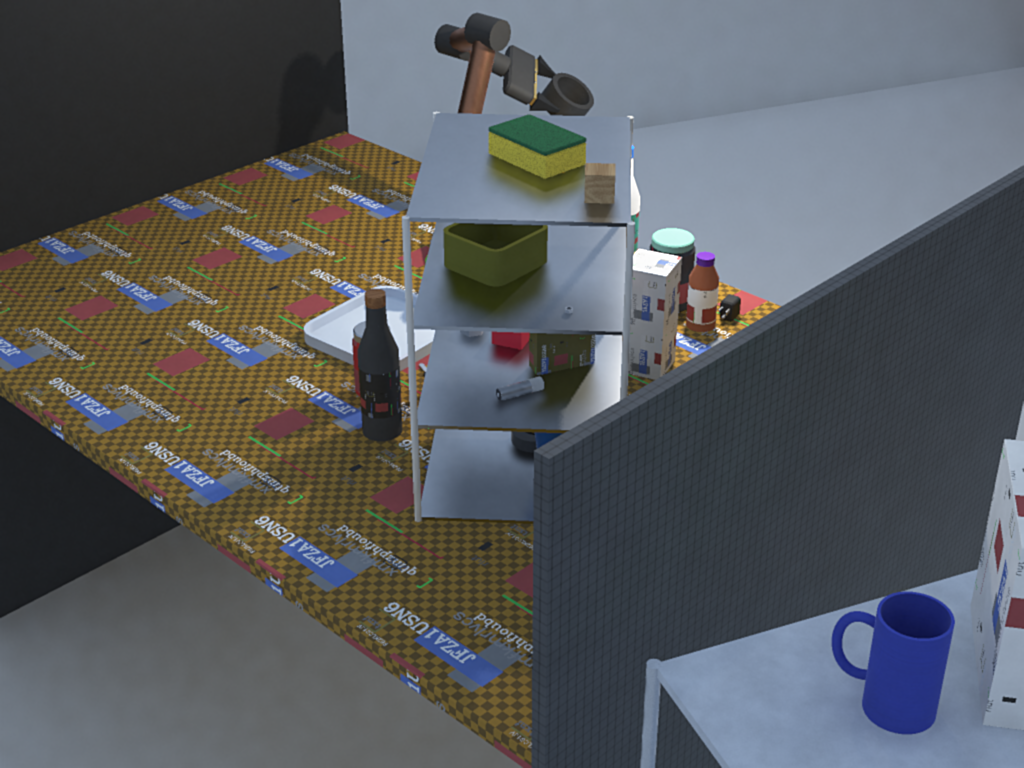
- Which is the more faraway one, the charger seen at (730, 307) or pixel (590, 135)?
= charger seen at (730, 307)
- If I drew a straight line from the sponge seen at (537, 146) to the charger seen at (730, 307), how long would it be? [m]
= 0.71
- ok so pixel (733, 312) and pixel (456, 169), which one is further away from the camera in this shot
= pixel (733, 312)
- So how far away from us is the sponge seen at (537, 146) in this picture? [m]
= 1.89
- Is pixel (492, 346) at less than 1.3 metres from the camera? Yes or no?
= No
- Tell me how far into the scene pixel (709, 442) sits, measured from the camera. [m]
= 1.63
- Compute the depth of pixel (510, 503) in camera coordinates. [m]
= 2.05
- Looking at this photo, what's the depth of pixel (388, 439)? [m]
= 2.19
